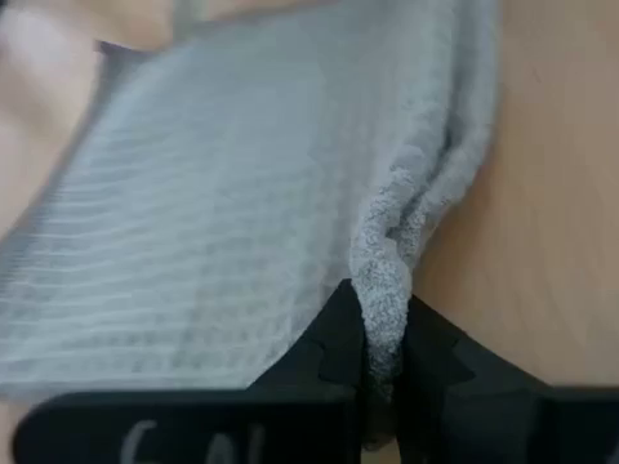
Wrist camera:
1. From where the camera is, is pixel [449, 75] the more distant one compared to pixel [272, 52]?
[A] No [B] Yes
A
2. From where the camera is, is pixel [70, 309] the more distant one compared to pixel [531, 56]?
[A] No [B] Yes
B
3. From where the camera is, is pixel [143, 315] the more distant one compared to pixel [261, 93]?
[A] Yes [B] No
B
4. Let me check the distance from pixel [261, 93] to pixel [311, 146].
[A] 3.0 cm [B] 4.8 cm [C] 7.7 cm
B
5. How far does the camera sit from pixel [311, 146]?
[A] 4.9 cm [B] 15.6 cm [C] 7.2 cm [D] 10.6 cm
B
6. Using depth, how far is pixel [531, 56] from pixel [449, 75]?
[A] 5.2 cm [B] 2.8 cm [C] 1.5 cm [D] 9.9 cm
B
